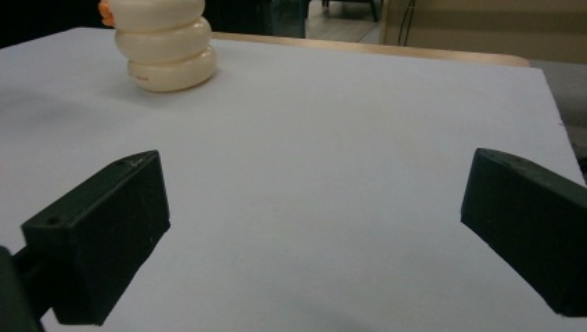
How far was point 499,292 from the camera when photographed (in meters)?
0.138

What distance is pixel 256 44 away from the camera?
0.460 meters

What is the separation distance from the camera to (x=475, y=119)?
25.5 centimetres

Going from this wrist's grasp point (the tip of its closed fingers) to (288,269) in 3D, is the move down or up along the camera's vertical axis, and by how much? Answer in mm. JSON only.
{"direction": "down", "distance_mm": 47}

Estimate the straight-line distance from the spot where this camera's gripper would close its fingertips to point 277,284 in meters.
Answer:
0.067

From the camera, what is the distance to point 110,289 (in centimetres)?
6.6

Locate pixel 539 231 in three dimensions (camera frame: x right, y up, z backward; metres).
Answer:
(0.057, -0.015, -0.069)

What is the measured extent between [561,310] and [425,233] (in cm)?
10.3

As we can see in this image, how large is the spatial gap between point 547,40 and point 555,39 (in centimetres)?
2.3

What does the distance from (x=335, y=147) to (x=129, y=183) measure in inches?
7.15

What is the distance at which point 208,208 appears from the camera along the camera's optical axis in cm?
19.5

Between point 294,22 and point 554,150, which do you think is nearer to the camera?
point 554,150

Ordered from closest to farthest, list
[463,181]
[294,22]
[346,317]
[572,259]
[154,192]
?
[572,259] < [154,192] < [346,317] < [463,181] < [294,22]

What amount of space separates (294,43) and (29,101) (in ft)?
1.222

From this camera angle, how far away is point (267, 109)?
0.293m

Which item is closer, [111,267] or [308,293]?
[111,267]

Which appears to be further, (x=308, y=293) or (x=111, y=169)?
(x=308, y=293)

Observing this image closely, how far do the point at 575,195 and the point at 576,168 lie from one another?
0.189 metres

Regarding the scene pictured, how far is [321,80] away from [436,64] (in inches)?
5.47

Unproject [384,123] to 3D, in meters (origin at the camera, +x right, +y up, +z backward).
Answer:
(0.078, 0.036, -0.259)

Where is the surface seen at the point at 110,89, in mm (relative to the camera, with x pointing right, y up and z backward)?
(-220, 92, -360)

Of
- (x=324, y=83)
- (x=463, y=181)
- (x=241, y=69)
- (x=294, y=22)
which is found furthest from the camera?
(x=294, y=22)

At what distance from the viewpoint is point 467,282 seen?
142 mm

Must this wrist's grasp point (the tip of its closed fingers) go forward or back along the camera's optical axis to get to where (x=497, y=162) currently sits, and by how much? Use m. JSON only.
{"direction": "back", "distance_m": 0.033}

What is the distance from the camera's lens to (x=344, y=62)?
37.7 centimetres

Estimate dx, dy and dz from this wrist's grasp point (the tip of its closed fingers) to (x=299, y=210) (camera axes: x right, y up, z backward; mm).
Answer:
(-5, -22, -75)

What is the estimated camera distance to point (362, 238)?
167 mm
